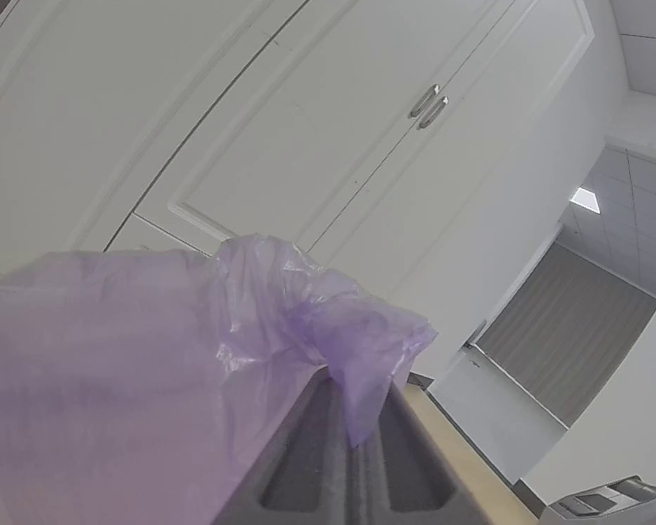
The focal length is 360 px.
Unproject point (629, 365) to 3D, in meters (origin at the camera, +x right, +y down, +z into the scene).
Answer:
(1.741, 0.692, 1.739)

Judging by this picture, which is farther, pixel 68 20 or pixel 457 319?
pixel 457 319

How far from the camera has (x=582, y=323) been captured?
16.392 feet

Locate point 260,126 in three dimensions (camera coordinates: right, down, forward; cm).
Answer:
(-14.0, -27.1, 69.2)

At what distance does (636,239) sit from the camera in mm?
3881

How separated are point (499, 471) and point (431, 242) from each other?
1.974 meters

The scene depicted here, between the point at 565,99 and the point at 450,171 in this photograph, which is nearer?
the point at 450,171

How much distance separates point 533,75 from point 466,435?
235.5cm

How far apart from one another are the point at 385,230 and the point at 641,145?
246.5 cm

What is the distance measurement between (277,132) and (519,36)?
0.765m

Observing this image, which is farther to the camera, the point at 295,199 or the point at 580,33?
the point at 580,33

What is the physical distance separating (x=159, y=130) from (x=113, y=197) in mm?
162

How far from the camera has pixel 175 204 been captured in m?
0.704

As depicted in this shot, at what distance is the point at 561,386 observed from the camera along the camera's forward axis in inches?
193.59

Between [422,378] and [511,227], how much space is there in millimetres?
1213

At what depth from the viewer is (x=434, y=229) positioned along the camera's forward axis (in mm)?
1063

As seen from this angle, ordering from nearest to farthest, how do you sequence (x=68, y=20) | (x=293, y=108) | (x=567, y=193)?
(x=68, y=20)
(x=293, y=108)
(x=567, y=193)

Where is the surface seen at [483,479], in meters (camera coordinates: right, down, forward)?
(0.862, 1.289, 1.887)

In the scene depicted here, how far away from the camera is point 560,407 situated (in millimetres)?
4859

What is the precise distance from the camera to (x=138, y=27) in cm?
50.1

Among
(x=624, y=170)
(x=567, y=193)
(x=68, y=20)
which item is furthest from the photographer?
(x=624, y=170)

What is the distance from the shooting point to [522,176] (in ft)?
6.497

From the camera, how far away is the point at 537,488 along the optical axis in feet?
6.128
